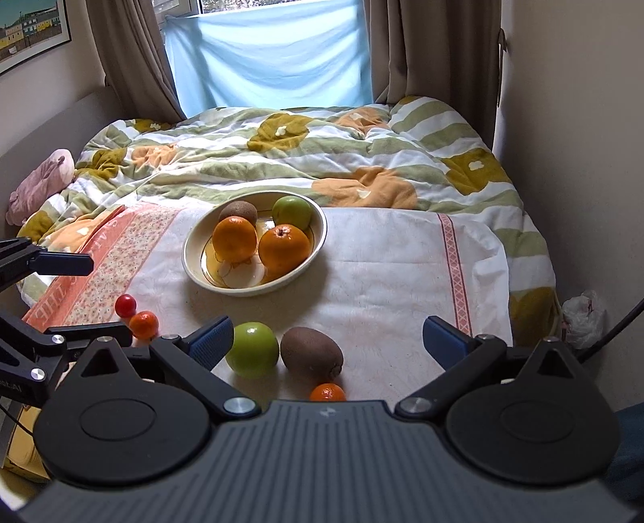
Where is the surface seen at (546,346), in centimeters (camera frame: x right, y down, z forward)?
(6.7, 3.0, 6.9)

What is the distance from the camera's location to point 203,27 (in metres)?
1.252

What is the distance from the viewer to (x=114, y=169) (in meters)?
1.034

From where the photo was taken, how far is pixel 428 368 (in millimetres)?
273

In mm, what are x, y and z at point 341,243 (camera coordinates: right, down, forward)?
(23, -6, 418)

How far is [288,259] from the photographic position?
0.348 m

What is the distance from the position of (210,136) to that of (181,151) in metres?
0.147

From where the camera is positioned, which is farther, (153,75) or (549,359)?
(153,75)

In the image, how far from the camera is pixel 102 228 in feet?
1.611

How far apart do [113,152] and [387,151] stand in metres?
1.191

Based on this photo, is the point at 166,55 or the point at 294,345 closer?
the point at 294,345

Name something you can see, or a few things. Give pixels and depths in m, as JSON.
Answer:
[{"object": "small red fruit", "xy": [124, 305], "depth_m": 0.336}, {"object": "kiwi", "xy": [237, 211], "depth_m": 0.414}, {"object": "white cloth", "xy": [402, 273], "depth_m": 0.368}, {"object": "small orange", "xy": [328, 392], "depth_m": 0.238}, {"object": "bowl", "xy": [193, 263], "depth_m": 0.383}, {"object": "green apple", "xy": [292, 211], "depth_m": 0.399}]

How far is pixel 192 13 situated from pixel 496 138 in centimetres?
179.3

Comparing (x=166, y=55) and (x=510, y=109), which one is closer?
(x=510, y=109)

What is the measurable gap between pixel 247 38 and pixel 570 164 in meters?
1.610

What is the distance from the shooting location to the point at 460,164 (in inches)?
34.92

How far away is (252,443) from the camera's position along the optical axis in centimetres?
4.5

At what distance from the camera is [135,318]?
308 millimetres
